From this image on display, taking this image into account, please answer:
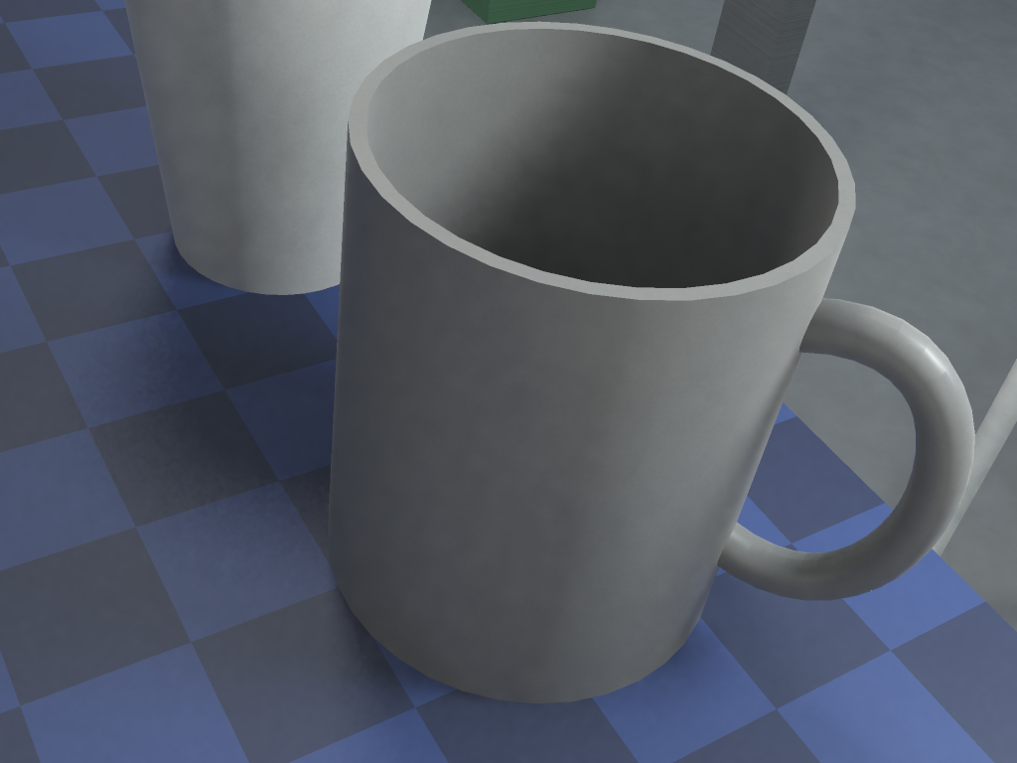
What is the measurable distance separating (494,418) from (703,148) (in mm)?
86

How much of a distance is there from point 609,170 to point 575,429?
0.086m

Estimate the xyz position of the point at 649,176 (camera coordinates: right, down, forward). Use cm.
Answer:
(3.0, -4.4, 26.6)

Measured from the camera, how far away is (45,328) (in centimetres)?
32.0

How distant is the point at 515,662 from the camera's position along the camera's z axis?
0.245 meters

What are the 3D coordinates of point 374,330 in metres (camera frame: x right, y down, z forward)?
(-0.023, -0.009, 0.213)

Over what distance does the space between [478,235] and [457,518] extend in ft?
0.259

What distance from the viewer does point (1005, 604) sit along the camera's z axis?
4.896 feet

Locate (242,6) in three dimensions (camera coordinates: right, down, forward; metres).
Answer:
(-0.059, -0.084, 0.274)

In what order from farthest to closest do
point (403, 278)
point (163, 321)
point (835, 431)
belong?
point (835, 431) → point (163, 321) → point (403, 278)

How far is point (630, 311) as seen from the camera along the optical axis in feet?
0.608

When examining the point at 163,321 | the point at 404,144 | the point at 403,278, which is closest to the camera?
the point at 403,278

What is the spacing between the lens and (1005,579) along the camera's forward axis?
1.523 metres

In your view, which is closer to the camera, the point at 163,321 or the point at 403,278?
the point at 403,278

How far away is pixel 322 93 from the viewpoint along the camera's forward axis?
11.62 inches

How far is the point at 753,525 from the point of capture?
30.1cm

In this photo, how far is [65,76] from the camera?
413mm

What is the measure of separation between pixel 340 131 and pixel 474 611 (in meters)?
0.132

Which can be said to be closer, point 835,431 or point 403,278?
point 403,278

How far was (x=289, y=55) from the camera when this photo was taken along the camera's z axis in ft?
0.933

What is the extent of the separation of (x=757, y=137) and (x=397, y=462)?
0.096m

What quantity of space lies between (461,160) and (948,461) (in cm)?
11.5
